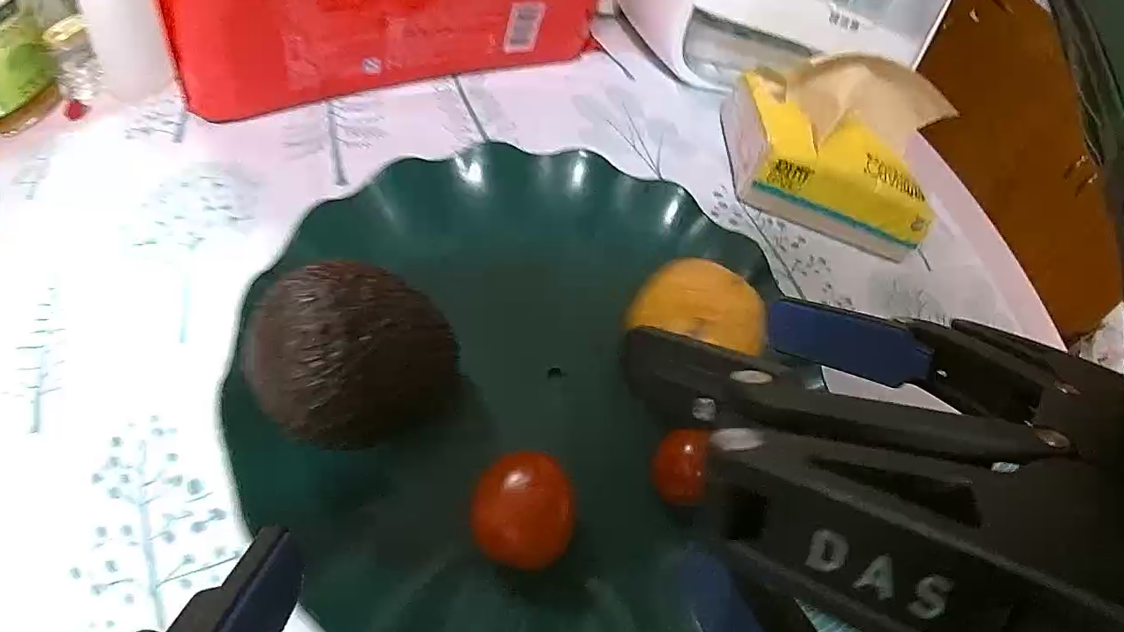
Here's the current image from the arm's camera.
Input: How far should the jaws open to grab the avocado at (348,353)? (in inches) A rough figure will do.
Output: roughly 3 in
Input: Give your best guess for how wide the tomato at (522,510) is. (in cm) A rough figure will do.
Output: roughly 3 cm
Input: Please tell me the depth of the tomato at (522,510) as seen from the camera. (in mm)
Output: roughly 158 mm
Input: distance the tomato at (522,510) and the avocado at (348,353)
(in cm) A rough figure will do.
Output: roughly 7 cm
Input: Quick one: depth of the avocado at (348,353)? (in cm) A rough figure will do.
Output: roughly 15 cm
